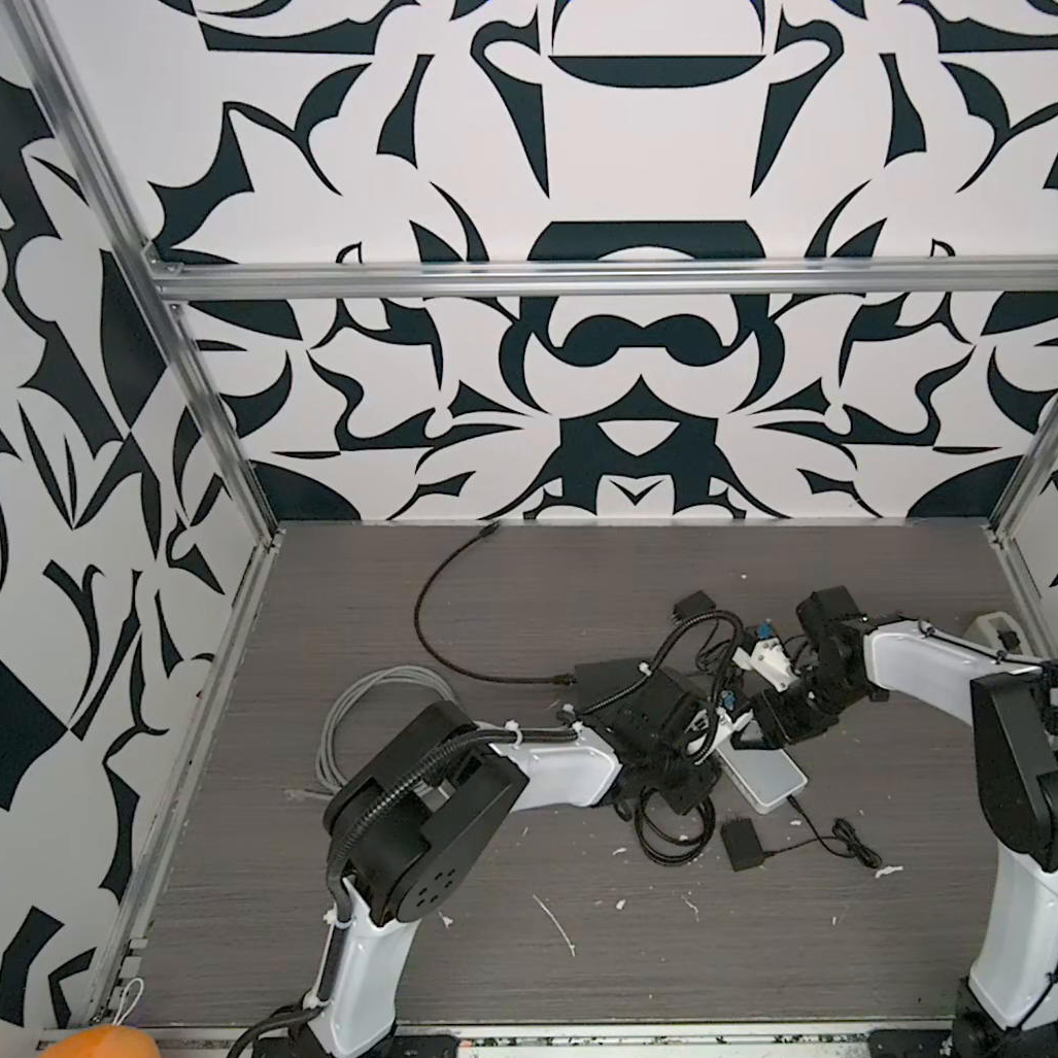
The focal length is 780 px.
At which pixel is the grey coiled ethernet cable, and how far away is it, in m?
(345, 698), 1.016 m
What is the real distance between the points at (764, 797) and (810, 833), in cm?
6.4
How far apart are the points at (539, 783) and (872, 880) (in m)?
0.48
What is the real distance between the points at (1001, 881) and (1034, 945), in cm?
5.1
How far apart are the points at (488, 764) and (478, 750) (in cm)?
3.4
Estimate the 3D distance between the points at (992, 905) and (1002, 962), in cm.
4.4
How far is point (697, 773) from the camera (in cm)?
86.8
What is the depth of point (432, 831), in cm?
51.7
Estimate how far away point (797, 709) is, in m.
0.88
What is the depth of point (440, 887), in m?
0.54
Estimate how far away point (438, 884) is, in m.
0.53
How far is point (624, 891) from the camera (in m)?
0.87
